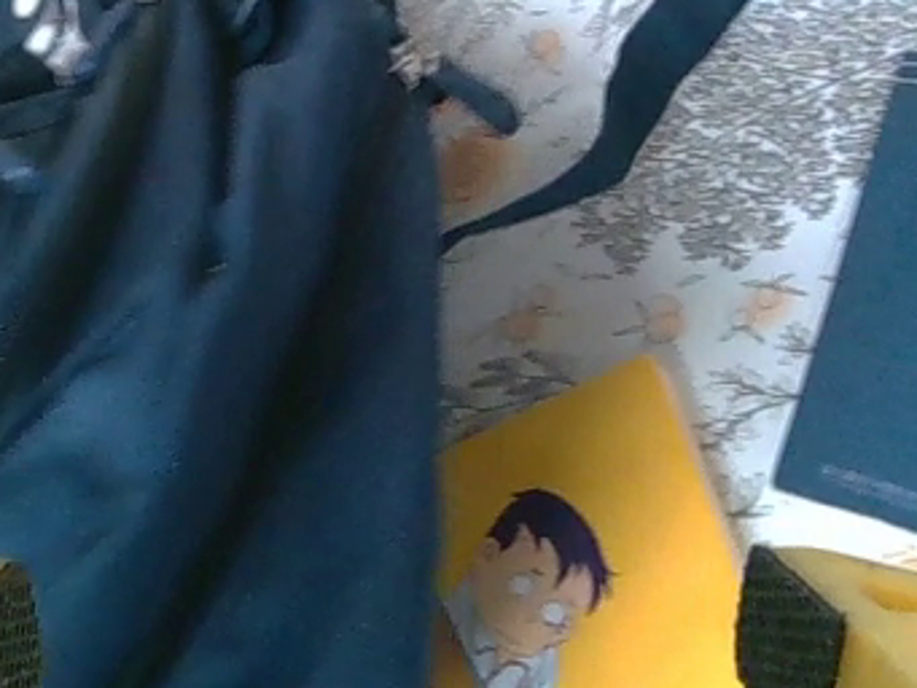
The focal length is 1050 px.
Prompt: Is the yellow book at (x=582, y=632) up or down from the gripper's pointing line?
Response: Down.

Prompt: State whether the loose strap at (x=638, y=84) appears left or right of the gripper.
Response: Right.

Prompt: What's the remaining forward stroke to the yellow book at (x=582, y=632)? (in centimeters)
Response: 12.7 centimeters.

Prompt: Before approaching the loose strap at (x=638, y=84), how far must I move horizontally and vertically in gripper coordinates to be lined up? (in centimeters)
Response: Right by 8.9 centimeters and down by 4.0 centimeters.

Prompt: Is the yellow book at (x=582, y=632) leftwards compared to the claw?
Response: No.

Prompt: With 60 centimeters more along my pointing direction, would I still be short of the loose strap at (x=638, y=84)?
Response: No.

